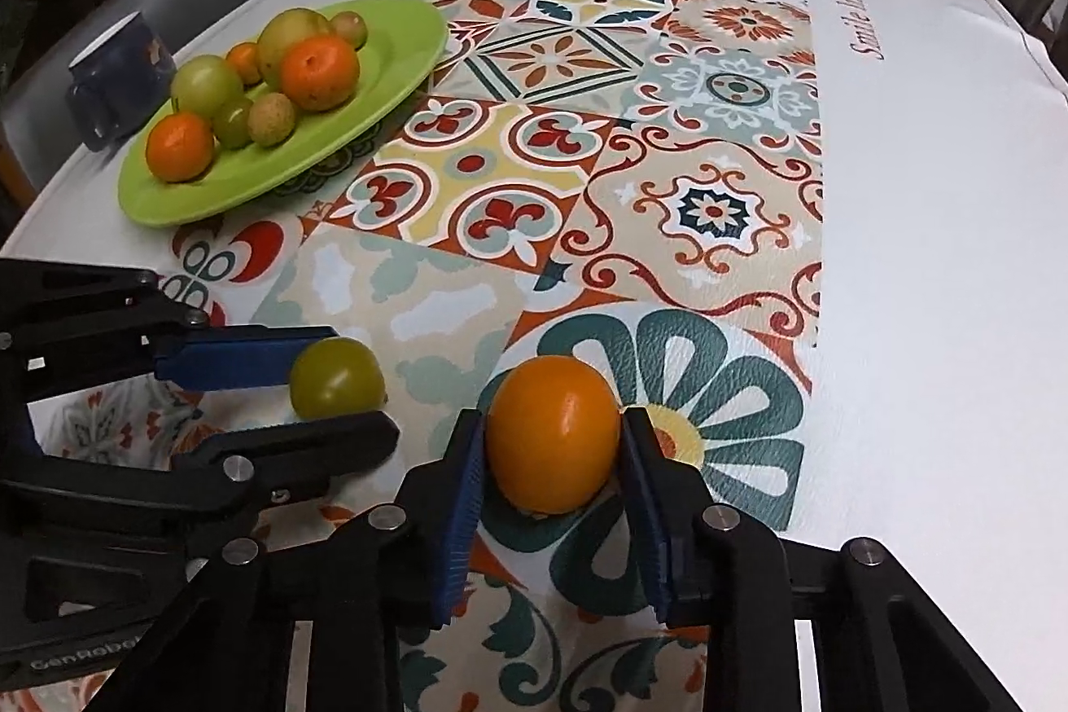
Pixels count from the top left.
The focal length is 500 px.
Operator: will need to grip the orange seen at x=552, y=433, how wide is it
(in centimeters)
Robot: 3.0 cm.
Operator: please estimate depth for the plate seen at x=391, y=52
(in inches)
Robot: 10.0 in.
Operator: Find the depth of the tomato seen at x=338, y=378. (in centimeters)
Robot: 12.1 cm.
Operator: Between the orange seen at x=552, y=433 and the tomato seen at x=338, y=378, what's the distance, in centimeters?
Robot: 5.9 cm.
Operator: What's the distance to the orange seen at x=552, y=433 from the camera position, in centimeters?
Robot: 10.2 cm.
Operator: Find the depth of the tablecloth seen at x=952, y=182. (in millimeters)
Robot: 178 mm.
